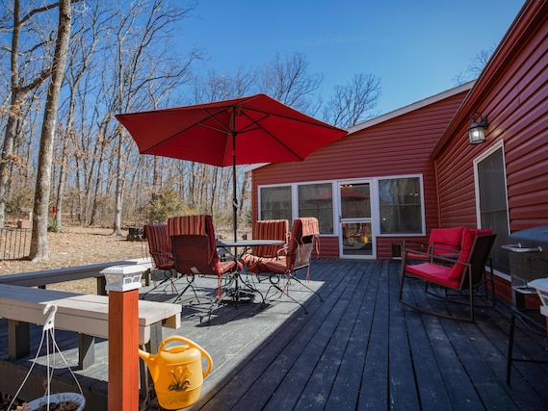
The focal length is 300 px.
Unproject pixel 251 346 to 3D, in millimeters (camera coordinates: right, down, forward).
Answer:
(-160, 1019, 2181)

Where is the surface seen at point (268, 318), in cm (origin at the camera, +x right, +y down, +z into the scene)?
(-5, 107, 284)

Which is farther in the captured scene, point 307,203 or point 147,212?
point 147,212

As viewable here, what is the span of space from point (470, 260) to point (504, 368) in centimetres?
100

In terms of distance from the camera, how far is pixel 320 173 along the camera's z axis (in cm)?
755

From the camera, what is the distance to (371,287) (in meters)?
4.14

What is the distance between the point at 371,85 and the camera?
16.6 meters

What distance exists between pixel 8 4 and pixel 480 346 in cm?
1288

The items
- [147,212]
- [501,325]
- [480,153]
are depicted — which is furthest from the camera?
[147,212]

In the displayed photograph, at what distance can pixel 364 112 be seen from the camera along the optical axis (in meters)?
16.6

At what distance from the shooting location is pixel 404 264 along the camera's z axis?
3.30 metres

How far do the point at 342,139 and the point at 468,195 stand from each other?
341 cm

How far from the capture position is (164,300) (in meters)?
3.50

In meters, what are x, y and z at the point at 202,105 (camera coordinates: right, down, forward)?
(-0.63, -0.89, 2.67)

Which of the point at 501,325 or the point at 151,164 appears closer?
the point at 501,325

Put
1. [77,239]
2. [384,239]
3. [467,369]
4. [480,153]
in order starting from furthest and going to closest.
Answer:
[77,239] > [384,239] > [480,153] > [467,369]

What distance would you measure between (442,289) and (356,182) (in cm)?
361

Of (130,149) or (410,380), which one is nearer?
(410,380)

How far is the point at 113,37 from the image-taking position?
12.8 m

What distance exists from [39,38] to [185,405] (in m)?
11.8

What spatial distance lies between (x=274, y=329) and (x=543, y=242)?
6.37ft

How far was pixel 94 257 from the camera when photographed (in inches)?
267

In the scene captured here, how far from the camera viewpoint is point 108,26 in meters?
12.2
